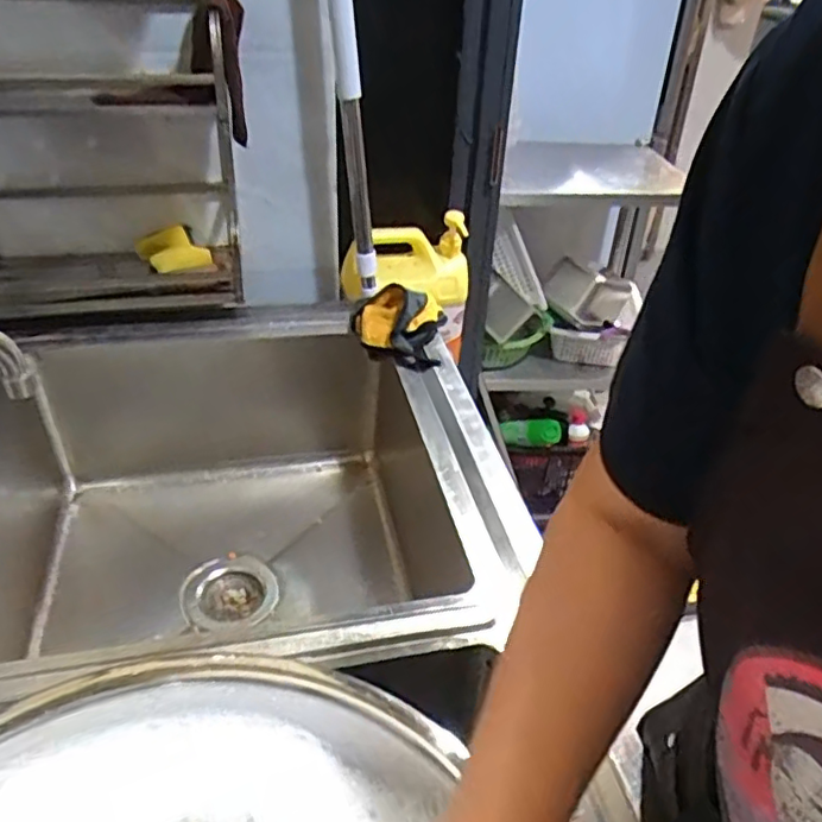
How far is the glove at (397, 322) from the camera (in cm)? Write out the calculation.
Endpoints: (349, 320), (446, 320)
Real size ≈ 12.2 cm
Apparent size = 446 − 349 = 97 px
Focal length ≈ 710 px
Distance = focal length × real size / apparent size = 710 × 12.2 / 97 = 89.3 cm
